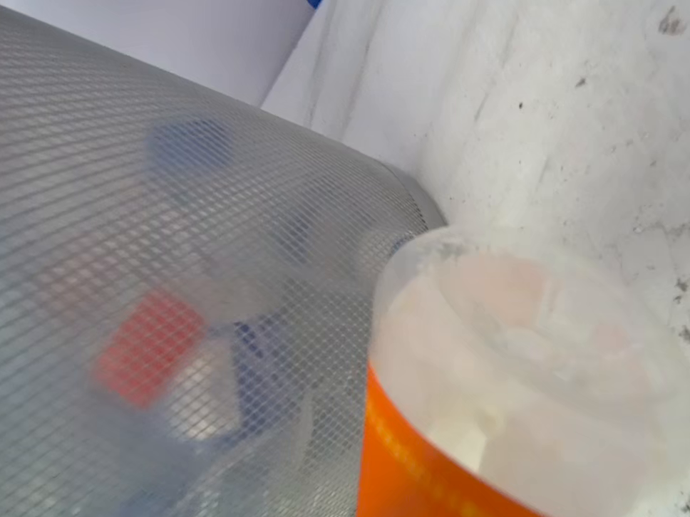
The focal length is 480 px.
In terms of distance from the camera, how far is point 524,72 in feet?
0.740

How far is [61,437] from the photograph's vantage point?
5.22 inches

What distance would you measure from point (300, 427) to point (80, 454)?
0.069 meters

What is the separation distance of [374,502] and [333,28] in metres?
0.368

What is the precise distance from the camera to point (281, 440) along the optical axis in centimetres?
17.4

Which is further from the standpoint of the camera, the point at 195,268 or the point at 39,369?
the point at 195,268

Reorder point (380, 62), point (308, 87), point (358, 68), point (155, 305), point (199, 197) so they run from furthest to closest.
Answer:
point (308, 87)
point (358, 68)
point (380, 62)
point (199, 197)
point (155, 305)

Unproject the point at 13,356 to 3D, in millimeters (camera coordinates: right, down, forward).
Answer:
(-79, 23, 127)

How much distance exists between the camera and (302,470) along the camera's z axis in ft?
0.601

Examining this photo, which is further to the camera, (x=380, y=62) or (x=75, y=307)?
(x=380, y=62)

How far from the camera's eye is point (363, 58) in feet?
1.111

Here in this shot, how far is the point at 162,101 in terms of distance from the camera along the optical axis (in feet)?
0.620

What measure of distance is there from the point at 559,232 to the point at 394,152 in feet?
0.422

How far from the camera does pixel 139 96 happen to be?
18.3 cm

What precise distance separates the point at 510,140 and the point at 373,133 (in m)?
0.114

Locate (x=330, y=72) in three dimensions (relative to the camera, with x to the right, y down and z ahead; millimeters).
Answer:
(-8, -131, 375)

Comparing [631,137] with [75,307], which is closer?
[75,307]

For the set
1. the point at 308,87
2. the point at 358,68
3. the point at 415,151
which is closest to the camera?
the point at 415,151

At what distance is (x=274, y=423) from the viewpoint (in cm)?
17.1

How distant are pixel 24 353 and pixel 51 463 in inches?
1.08

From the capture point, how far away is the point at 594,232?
7.39 inches

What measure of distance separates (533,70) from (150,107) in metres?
0.165

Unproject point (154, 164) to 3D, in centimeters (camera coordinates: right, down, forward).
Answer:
(-6.0, -2.8, 16.7)
